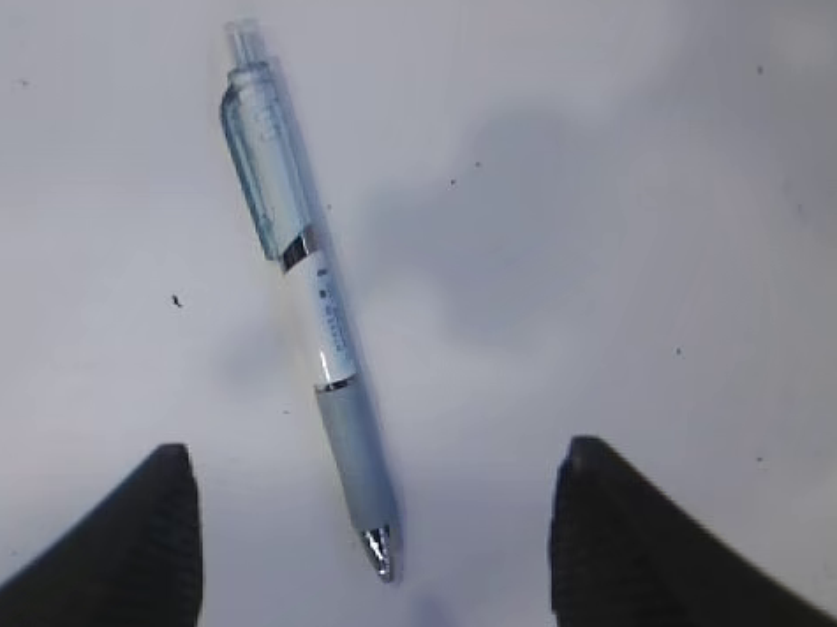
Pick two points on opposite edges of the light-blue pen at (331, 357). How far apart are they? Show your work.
Actual size: about 15.4 cm
Endpoints: (229, 25), (399, 574)
Size in pixels = sqrt((399 - 229)^2 + (574 - 25)^2) = 575 px
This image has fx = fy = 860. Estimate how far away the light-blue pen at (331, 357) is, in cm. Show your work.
Distance from the camera = focal length * actual size / size in pixels = 860 * 15.4 / 575 = 23.0 cm
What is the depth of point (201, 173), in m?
0.23
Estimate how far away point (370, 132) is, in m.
0.23
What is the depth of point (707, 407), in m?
0.24
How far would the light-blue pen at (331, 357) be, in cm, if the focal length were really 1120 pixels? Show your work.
Distance from the camera = focal length * actual size / size in pixels = 1120 * 15.4 / 575 = 30.0 cm
